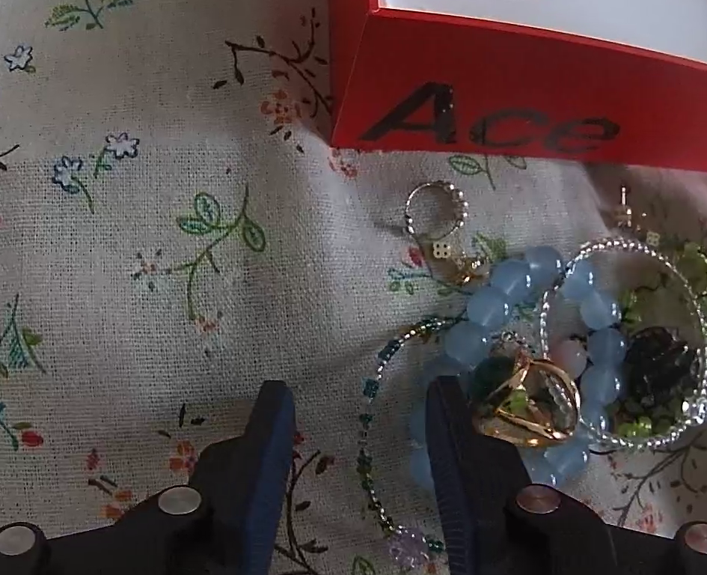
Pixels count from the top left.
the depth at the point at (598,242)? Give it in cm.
It's about 15.4 cm away.
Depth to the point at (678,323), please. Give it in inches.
About 6.2 in.
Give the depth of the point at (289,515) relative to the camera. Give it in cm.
The point at (289,515) sits about 12.2 cm away.
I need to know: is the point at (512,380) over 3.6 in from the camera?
yes
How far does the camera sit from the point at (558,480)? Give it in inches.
Around 5.3 in.
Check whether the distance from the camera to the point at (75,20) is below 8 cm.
no
